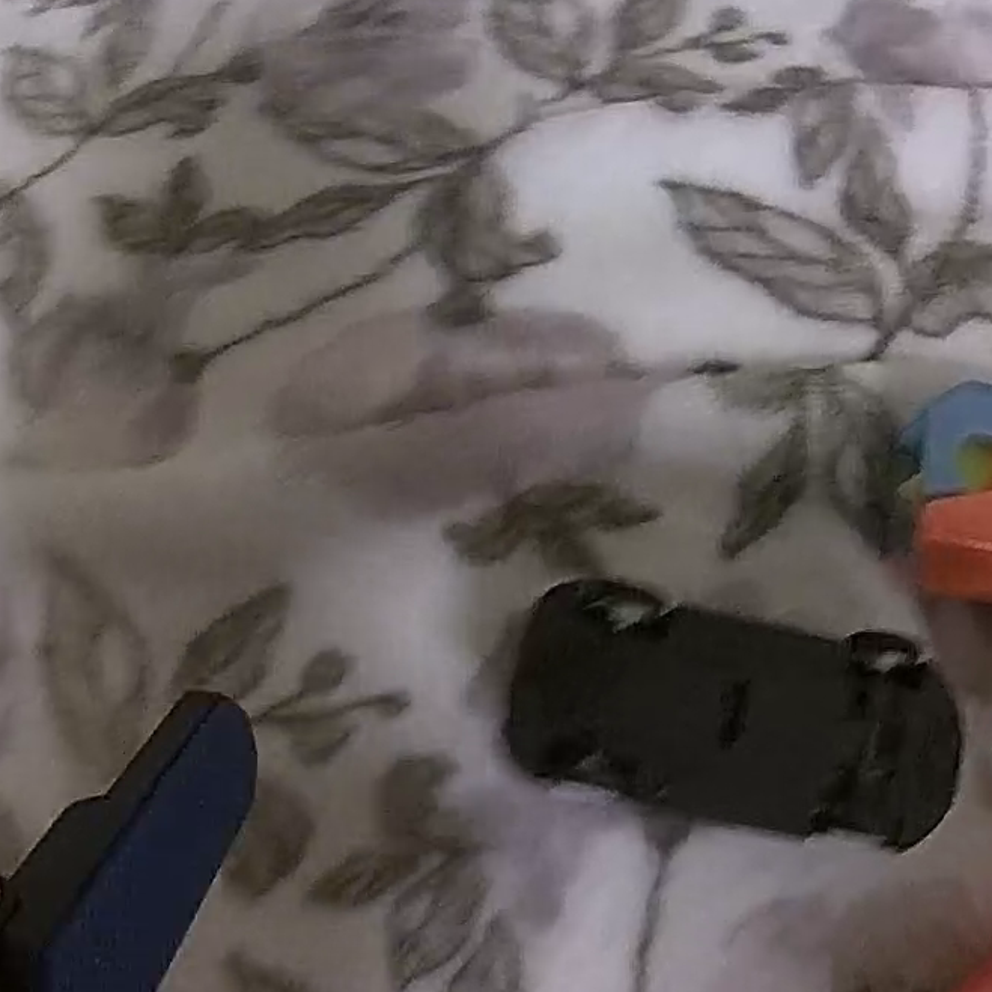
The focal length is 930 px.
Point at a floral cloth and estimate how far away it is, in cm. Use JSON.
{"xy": [179, 310], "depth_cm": 19.0}
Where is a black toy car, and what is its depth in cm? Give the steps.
Pixel: (732, 732)
Edge pixels: (714, 825), (754, 616)
Size in pixels = √((754 − 714)² + (825 − 616)²) = 213 px
True size ≈ 3.4 cm
Distance from the camera = focal length × true size / size in pixels = 930 × 3.4 / 213 = 14.8 cm
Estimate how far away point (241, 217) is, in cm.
20.0
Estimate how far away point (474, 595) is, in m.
0.169
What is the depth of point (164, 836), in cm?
8.4
